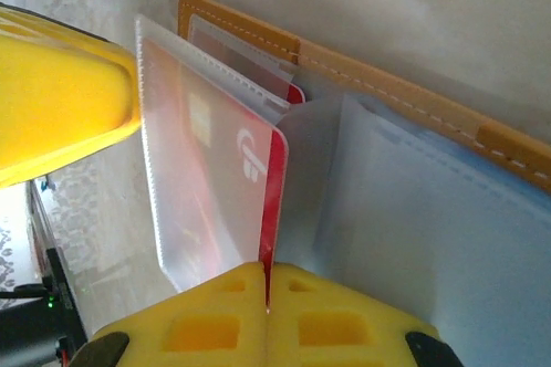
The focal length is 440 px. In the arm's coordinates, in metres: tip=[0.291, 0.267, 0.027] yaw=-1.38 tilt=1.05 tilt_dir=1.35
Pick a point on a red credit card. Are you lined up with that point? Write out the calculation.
Red credit card: pixel (216, 157)
Where the gripper would land, going straight down: (309, 274)
Error right in the image ≈ -0.015 m
Error up in the image ≈ 0.026 m
Image right, in the arm's axes = (cos(yaw), sin(yaw)) = (cos(-1.38), sin(-1.38)) = (0.190, -0.982)
Image up, in the arm's axes = (-sin(yaw), cos(yaw)) = (0.982, 0.190)
Move = error right * image right + error up * image up = -0.015 * (0.190, -0.982) + 0.026 * (0.982, 0.190) = (0.023, 0.020) m
New position = tip + move = (0.291, 0.267) + (0.023, 0.020) = (0.314, 0.287) m
Distance to move = sqrt(0.023^2 + 0.020^2) = 0.030 m
Lined up (within 0.02 m)? 0.030 >= 0.02, so no
